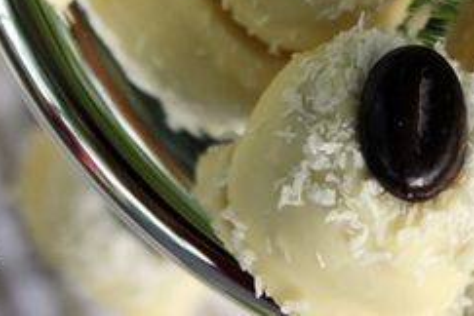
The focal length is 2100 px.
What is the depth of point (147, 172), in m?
0.279
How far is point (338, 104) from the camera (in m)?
0.248
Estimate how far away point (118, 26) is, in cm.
28.0
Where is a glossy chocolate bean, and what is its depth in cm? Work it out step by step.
Location: (412, 123)
Endpoints: (410, 47), (416, 199)
Size in pixels = sqrt((416 - 410)^2 + (199 - 47)^2) = 152 px
True size: about 1.7 cm
Distance = focal length * true size / size in pixels = 2100 * 1.7 / 152 = 23.5 cm
